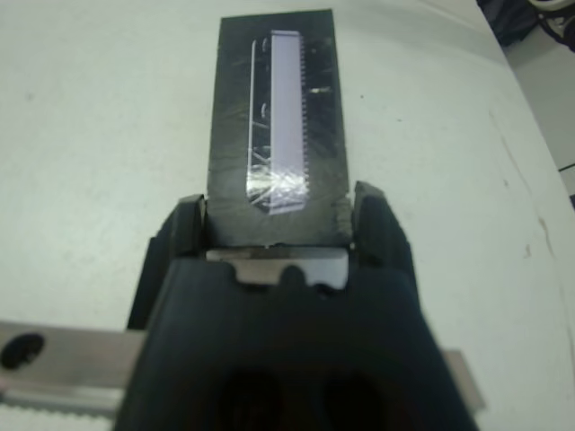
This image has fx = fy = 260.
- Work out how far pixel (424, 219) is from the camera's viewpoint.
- around 6.2 in
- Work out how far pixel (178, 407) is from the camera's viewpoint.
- around 1.6 in
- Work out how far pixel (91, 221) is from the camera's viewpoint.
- around 4.6 in
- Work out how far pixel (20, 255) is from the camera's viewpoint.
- around 4.2 in
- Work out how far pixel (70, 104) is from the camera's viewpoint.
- around 5.5 in
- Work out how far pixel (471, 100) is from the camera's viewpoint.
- around 8.6 in
